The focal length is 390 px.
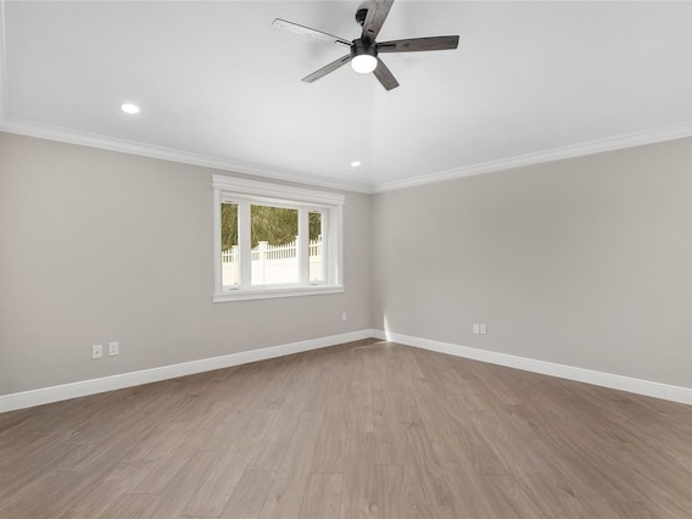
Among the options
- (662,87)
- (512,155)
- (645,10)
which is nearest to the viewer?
(645,10)

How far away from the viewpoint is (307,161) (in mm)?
4513

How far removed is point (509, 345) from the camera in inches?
175

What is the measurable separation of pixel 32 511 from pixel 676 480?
3.44m

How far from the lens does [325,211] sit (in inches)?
228

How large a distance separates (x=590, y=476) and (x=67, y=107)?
4.35 m

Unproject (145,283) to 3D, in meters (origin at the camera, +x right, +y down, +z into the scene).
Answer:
(-2.01, 0.24, 3.97)

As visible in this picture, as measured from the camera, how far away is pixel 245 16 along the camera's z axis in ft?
6.61

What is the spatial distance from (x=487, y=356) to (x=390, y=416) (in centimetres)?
206

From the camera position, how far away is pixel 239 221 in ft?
15.9

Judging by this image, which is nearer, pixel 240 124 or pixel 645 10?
pixel 645 10

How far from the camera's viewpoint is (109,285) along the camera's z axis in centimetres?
375

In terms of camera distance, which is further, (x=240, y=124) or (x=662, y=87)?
(x=240, y=124)

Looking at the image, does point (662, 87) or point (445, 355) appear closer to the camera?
point (662, 87)

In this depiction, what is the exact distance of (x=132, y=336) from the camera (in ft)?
12.7

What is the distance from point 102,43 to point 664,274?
15.1 ft

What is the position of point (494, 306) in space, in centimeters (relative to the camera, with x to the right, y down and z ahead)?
(177, 56, 459)

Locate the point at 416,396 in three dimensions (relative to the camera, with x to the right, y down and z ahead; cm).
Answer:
(63, 123, 349)

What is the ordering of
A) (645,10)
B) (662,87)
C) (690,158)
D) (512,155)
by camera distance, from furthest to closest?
(512,155) > (690,158) > (662,87) > (645,10)

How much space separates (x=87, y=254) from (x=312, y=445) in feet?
8.90

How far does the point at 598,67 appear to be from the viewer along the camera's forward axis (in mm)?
2409

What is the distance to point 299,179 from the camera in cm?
520

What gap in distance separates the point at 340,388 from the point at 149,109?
2.90m
